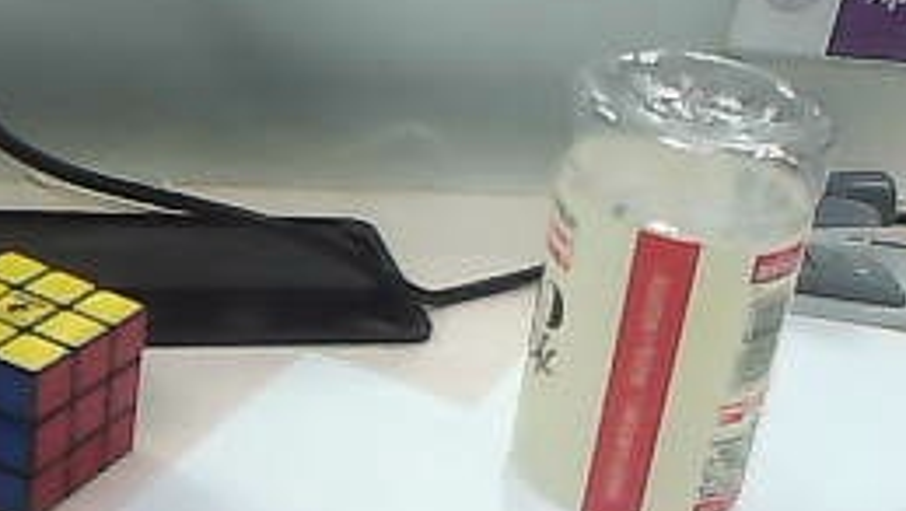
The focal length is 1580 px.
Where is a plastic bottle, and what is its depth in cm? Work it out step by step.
Location: (687, 183)
Edge pixels: (523, 387), (748, 438)
Span in the image = √((748 - 523)² + (438 - 387)²) = 231 px
Actual span ≈ 5.8 cm
Distance from the camera = focal length × actual span / span in the image = 1580 × 5.8 / 231 = 39.7 cm
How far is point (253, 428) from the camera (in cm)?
57.9
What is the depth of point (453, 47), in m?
0.767
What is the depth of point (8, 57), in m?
0.701
